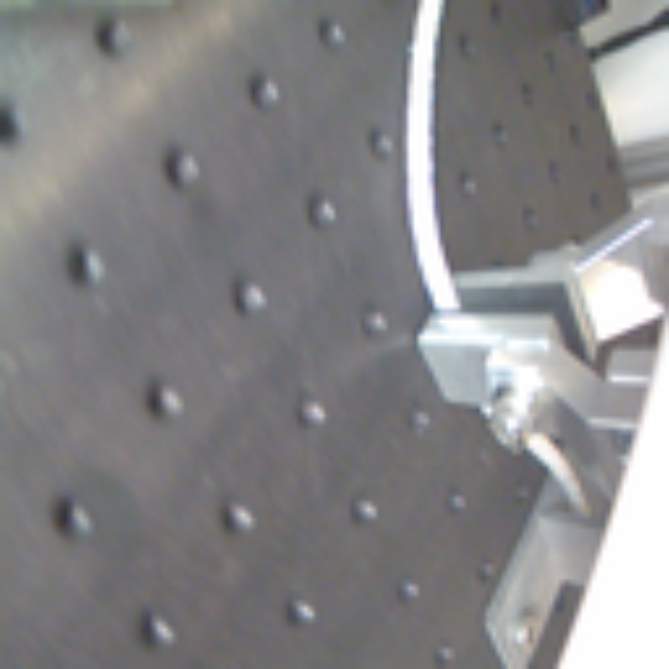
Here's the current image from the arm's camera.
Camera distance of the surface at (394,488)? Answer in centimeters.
About 13.8 cm.
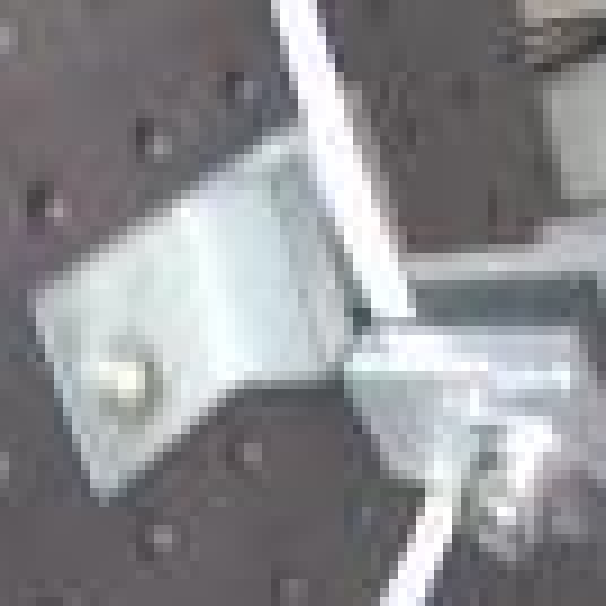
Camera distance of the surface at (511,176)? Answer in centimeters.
About 25.7 cm.
